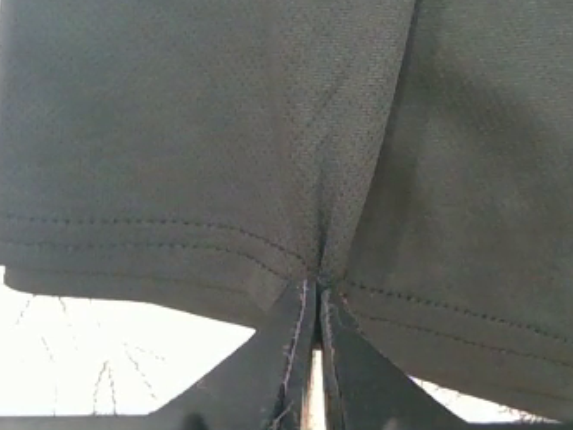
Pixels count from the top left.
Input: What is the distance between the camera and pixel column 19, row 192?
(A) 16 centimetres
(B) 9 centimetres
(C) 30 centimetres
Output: (A) 16 centimetres
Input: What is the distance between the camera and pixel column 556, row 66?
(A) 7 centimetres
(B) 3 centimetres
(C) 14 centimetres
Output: (C) 14 centimetres
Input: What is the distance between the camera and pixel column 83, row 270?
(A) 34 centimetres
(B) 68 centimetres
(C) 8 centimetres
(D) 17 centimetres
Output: (D) 17 centimetres
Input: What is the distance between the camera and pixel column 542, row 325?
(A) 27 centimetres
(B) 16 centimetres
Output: (B) 16 centimetres
